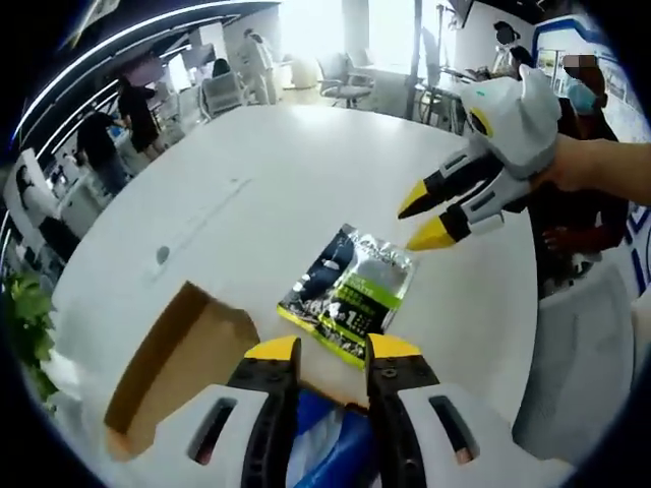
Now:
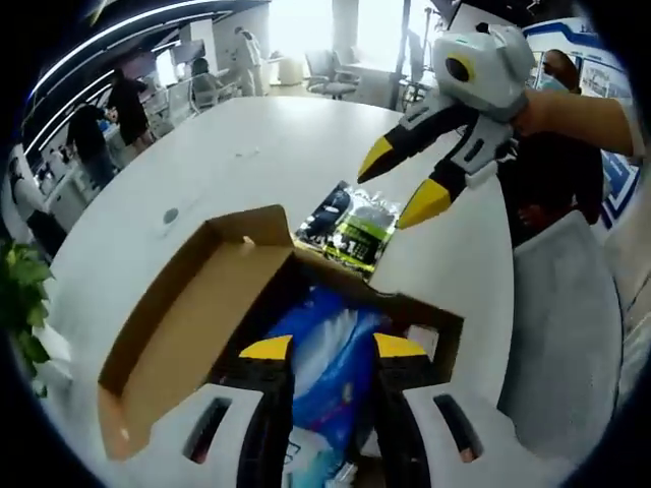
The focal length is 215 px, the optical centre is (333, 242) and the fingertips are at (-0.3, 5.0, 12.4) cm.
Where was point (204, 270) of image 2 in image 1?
[193, 332]
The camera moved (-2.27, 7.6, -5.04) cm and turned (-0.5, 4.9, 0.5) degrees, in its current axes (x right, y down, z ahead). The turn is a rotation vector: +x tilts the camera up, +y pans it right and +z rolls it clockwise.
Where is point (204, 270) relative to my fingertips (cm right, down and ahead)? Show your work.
Same point in image 1: (193, 332)
Lens distortion: too large to triangulate
Depth ≈ 23.2 cm
Right of the camera ≈ -16.0 cm
Down from the camera ≈ 3.6 cm
Offset = (right, down, depth) - fingertips = (-16.0, 3.6, 23.2) - (-0.3, 5.0, 12.4) = (-15.7, -1.4, 10.8) cm
Between the fingers? no
